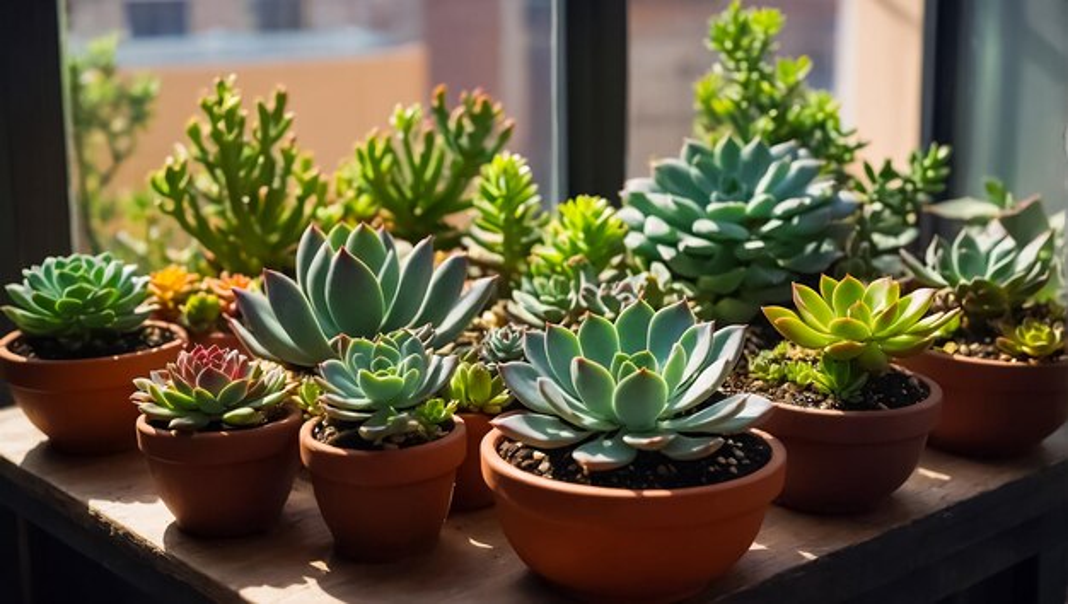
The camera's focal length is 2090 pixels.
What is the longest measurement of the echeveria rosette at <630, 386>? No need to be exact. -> roughly 146 mm
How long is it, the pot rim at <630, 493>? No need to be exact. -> roughly 148 mm
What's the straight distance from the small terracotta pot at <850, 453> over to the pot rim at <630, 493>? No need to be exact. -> roughly 187 mm
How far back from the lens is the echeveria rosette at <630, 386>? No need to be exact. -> roughly 1067 mm
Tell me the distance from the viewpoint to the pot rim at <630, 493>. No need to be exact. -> roughly 1057 mm
